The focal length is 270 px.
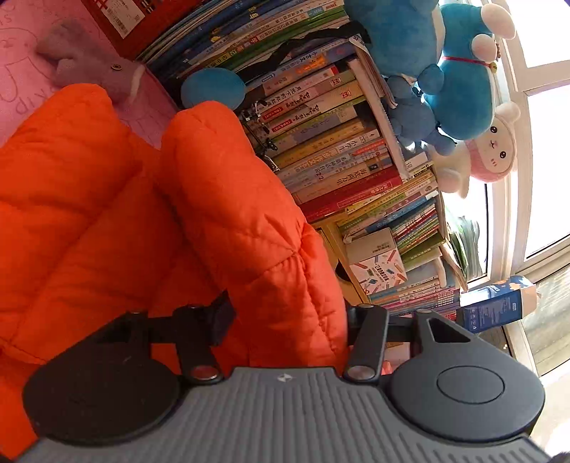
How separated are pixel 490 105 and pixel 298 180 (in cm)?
34.1

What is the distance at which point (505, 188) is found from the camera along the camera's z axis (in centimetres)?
53.8

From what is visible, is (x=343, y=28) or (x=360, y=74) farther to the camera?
(x=360, y=74)

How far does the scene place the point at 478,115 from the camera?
297mm

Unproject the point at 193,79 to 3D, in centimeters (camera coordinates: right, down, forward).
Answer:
(-10.6, -17.7, 26.3)

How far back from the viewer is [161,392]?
1.99 inches

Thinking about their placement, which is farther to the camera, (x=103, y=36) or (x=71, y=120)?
(x=103, y=36)

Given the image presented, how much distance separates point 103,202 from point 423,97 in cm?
43.3

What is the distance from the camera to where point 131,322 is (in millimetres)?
84

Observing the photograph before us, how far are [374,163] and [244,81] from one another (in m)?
0.235

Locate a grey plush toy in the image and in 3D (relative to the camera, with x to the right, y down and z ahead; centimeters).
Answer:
(93, 67), at (-18.5, -15.8, 17.0)

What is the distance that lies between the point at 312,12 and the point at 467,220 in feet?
1.939

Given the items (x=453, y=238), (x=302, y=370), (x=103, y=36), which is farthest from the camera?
(x=453, y=238)

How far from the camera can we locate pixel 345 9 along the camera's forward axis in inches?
9.75

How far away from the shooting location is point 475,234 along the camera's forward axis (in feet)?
1.814

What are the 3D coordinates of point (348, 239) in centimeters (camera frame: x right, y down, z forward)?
(12.8, 1.6, 51.9)

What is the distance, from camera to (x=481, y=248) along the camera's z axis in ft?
2.355

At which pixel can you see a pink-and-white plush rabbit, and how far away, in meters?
[495,150], 0.388 meters

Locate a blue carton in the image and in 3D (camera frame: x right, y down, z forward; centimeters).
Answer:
(499, 306), at (64.0, 22.4, 57.7)

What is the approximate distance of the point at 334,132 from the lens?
0.381 m

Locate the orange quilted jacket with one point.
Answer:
(118,228)
